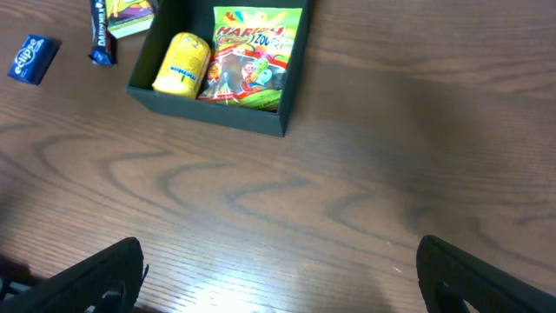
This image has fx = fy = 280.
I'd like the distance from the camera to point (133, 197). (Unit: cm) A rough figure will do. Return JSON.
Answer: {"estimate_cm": 39}
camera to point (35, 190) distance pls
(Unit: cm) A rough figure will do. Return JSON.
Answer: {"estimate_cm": 40}
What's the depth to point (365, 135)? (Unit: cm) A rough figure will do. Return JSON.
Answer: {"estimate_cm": 39}
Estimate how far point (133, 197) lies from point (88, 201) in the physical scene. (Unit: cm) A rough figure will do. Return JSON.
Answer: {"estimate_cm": 7}
